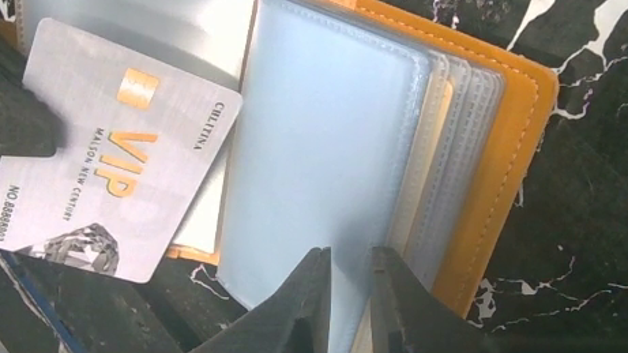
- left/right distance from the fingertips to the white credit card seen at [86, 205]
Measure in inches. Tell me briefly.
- Roughly 3.2in left for the white credit card.
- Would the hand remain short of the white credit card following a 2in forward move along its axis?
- No.
